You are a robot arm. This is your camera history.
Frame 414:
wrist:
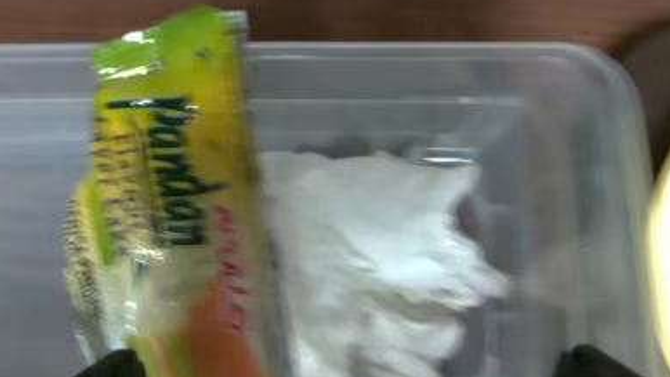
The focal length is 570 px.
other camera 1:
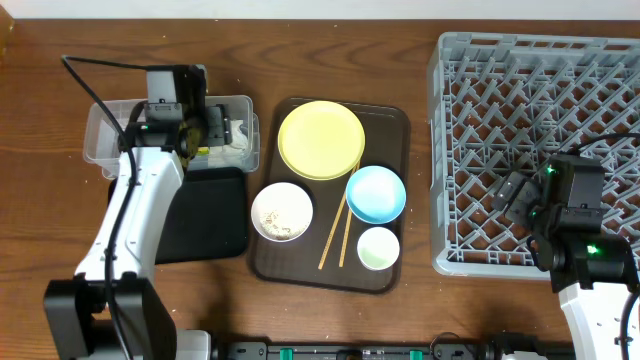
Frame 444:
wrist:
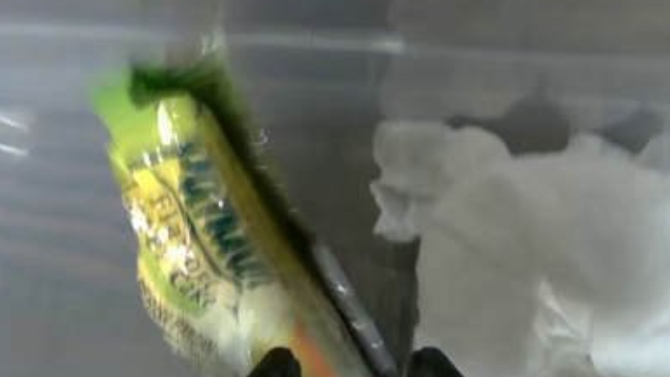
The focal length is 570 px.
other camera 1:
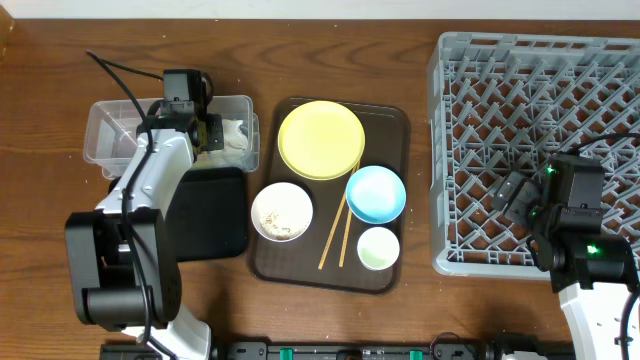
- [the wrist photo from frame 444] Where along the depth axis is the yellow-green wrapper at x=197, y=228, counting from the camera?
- 124 mm
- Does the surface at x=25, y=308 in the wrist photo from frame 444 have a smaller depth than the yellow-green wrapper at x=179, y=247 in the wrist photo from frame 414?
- no
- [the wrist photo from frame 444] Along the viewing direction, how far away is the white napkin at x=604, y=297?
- 119 mm
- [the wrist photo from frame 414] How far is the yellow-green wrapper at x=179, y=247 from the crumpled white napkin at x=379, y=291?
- 100 mm
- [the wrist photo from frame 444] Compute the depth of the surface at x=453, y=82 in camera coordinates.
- 165 mm
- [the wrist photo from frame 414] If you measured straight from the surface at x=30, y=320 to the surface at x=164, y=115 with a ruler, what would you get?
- 160 mm
